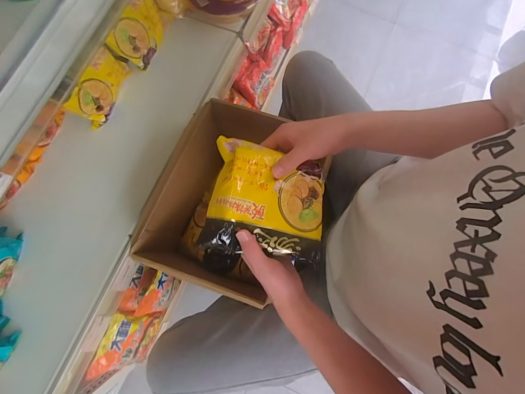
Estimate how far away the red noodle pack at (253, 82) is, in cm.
93.8
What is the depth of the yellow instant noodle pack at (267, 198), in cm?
33.6
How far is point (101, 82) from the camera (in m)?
0.536
